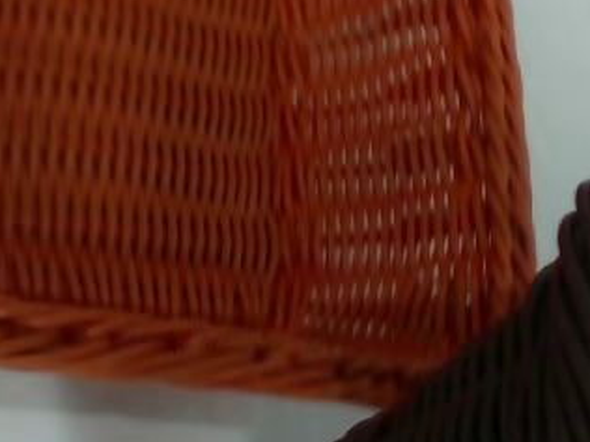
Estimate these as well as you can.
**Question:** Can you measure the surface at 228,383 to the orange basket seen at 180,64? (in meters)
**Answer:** Close to 0.145 meters.

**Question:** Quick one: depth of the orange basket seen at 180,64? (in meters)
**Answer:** That's 0.380 meters.

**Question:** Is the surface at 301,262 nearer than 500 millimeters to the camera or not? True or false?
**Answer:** True.

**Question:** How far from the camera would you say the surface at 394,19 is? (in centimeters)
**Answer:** Around 38.8 centimeters.

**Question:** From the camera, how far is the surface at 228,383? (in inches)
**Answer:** I'd estimate 10.6 inches.

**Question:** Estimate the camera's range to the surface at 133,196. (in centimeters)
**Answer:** Approximately 35.9 centimeters.

